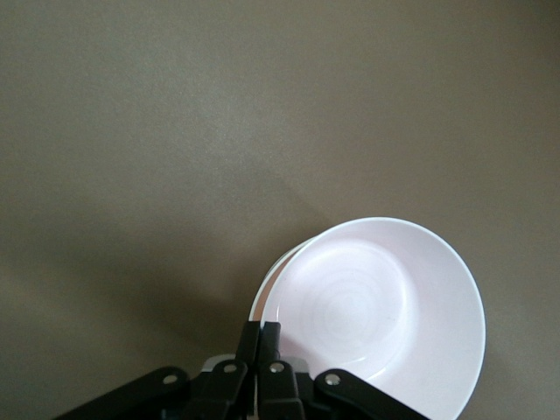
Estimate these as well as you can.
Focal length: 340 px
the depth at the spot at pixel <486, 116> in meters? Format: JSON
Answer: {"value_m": 0.26}
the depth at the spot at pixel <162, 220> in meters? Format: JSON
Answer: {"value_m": 0.21}
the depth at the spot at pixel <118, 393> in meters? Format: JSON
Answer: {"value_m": 0.10}
